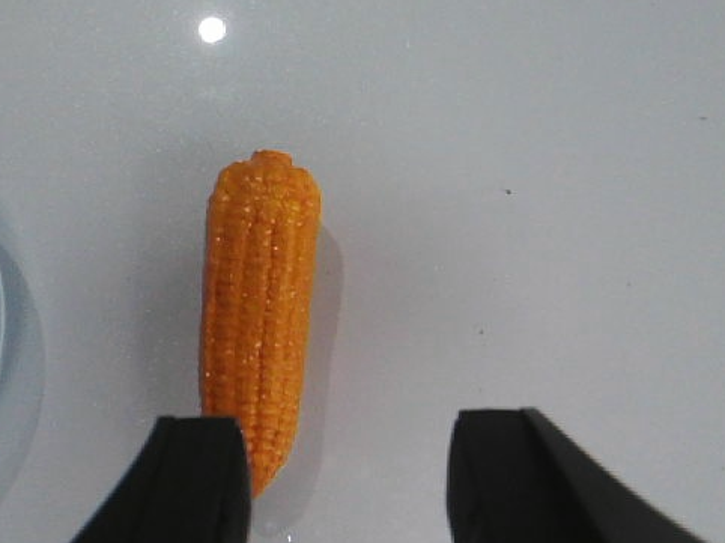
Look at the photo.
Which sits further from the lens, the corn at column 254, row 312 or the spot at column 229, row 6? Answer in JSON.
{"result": "spot at column 229, row 6"}
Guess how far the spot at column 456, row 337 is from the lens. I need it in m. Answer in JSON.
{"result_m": 0.325}
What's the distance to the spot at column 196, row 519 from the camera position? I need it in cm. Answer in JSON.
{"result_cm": 8.8}
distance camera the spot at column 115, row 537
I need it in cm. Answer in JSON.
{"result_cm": 8.5}
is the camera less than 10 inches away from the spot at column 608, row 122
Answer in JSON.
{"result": false}
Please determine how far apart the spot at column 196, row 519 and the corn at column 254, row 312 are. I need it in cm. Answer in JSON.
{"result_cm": 19.8}
